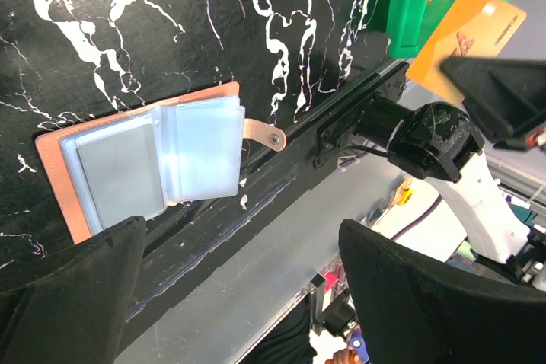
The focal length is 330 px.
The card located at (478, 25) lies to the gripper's right.
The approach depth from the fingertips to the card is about 18.3 cm.
